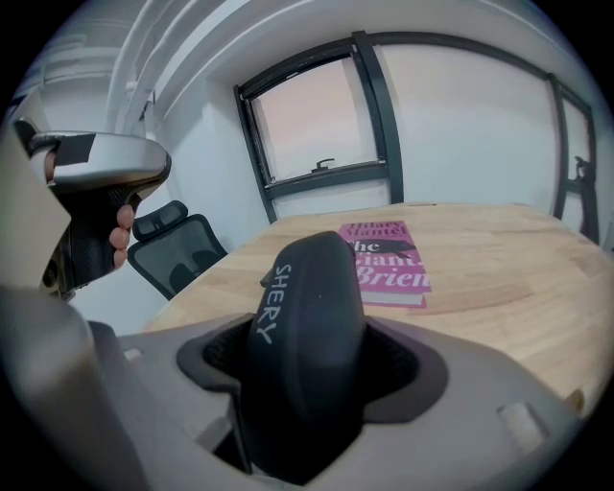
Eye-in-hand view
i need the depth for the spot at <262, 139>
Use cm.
92.6
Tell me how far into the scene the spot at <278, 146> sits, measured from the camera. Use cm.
93.2
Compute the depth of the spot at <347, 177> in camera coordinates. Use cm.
84.6
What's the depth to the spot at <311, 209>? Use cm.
106.7
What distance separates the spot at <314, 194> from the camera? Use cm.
100.3
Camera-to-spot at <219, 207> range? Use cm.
93.5
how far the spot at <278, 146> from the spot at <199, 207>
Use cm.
81.2
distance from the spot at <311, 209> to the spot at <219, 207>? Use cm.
67.8
